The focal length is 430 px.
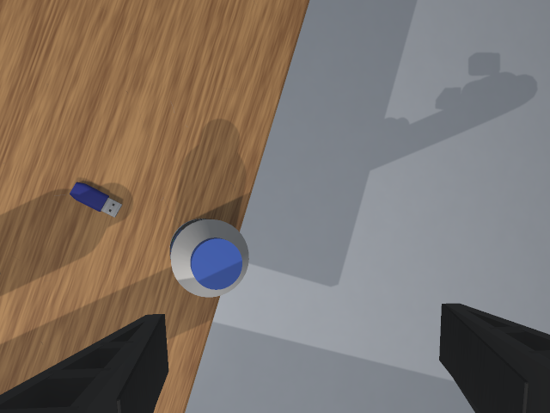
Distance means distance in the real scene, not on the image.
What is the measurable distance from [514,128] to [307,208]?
0.772 m

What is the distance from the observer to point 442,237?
4.465 ft

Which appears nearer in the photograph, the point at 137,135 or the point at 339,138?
the point at 137,135

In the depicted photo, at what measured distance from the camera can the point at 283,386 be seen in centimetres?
122.4

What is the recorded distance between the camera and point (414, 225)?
4.389ft

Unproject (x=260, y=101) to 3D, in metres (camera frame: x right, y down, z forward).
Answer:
(-0.013, -0.094, 0.387)

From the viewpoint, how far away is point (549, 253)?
1.462 m

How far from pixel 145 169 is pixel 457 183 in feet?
4.034

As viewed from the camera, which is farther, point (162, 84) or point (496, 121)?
point (496, 121)

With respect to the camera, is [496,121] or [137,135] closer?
[137,135]

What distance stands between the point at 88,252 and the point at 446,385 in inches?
52.12

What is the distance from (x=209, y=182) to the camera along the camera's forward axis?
1.228 ft

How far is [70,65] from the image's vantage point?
13.73 inches

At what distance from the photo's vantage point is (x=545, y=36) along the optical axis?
1476mm

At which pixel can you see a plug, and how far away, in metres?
(94, 199), 0.344 metres

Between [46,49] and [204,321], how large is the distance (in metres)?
0.255

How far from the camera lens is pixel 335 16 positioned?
128.7 centimetres

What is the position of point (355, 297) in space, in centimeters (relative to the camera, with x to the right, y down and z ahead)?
(23.8, 26.9, 128.4)

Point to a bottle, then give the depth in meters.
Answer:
(208, 256), 0.254 meters
